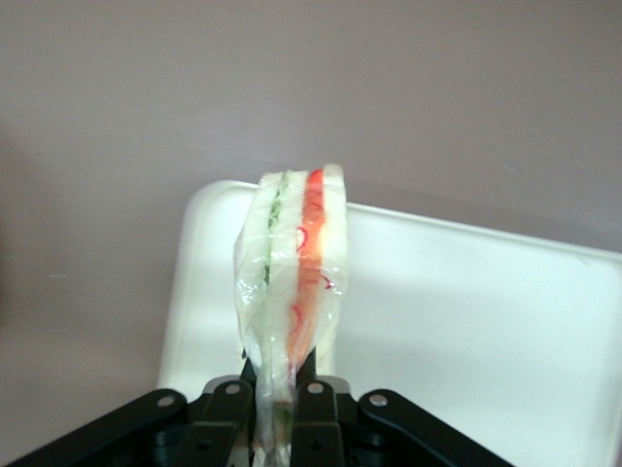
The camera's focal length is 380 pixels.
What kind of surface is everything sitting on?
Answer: A plain, smooth grayish-brown surface.
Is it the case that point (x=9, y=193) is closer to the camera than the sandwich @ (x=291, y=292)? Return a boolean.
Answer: false
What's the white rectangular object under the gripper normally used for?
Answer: It's normally used for holding or carrying items.
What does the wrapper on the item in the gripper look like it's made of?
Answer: Clear plastic film
